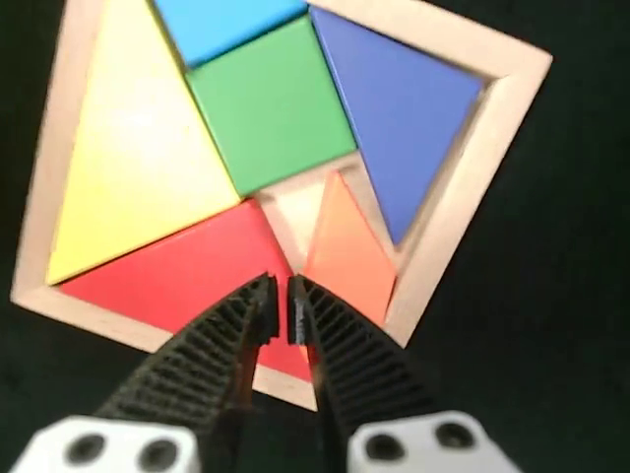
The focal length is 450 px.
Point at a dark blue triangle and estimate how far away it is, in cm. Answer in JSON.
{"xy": [404, 108], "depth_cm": 11.9}
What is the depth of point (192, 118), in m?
0.122
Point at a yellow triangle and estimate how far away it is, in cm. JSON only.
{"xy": [138, 157], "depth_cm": 12.6}
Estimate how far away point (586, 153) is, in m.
0.122
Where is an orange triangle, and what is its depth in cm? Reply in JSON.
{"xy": [346, 256], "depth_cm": 13.4}
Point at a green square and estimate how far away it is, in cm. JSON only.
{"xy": [270, 104], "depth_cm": 12.2}
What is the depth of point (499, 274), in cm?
13.4
